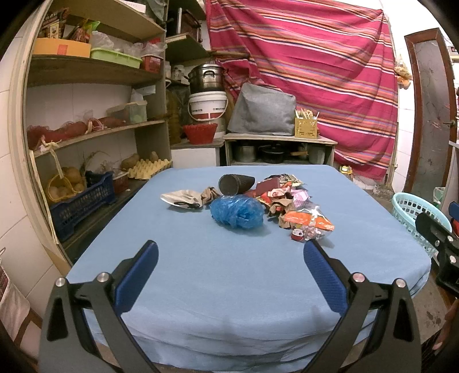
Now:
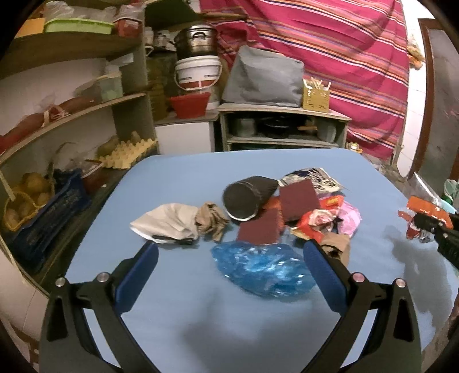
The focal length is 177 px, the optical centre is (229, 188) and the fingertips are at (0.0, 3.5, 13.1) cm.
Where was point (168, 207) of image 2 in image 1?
[184, 191]
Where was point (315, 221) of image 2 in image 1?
[272, 194]
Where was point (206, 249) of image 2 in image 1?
[207, 212]
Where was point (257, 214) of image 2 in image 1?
[238, 193]
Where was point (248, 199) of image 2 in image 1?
[233, 184]
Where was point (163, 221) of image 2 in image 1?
[181, 196]
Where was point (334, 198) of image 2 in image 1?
[287, 183]
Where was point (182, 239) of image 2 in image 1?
[192, 204]
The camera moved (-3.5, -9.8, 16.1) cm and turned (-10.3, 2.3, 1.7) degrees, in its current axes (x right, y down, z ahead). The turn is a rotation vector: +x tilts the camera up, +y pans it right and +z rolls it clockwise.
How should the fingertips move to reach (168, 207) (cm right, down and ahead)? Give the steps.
Match in image 1: (184, 191)
Lens distortion: small
Without the rotation = (184, 191) rotated by (10.3, -2.3, -1.7) degrees = (175, 160)
Parallax in y = 160 − 207 = -47 px
Pixels from centre = 160 − 188 = -28 px
Depth = (focal length × move down − pixels from centre × move ahead) / parallax = (177 × (-9.8) − (-28) × 16.1) / (-47) = (-1734.6 − (-450.8)) / (-47) = -1283.8 / (-47) = 27.3 cm
Right of the camera ≈ -9.9 cm
Down from the camera ≈ 3.1 cm
From the fingertips = (right, down, depth) − fingertips = (-9.9, 3.1, 27.3) − (0.0, 3.5, 13.1) = (-9.9, -0.4, 14.2) cm
Between the fingers? no
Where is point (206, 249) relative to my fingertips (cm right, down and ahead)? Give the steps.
Match in image 1: (207, 212)
Lens distortion: small
Without the rotation = (207, 212) rotated by (10.3, -2.3, -1.7) degrees = (200, 181)
Parallax in y = 181 − 249 = -68 px
Pixels from centre = 181 − 188 = -7 px
Depth = (focal length × move down − pixels from centre × move ahead) / parallax = (177 × (-9.8) − (-7) × 16.1) / (-68) = (-1734.6 − (-112.7)) / (-68) = -1621.9 / (-68) = 23.9 cm
Right of the camera ≈ -3.3 cm
Down from the camera ≈ 8.7 cm
From the fingertips = (right, down, depth) − fingertips = (-3.3, 8.7, 23.9) − (0.0, 3.5, 13.1) = (-3.3, 5.2, 10.8) cm
Between the fingers? no
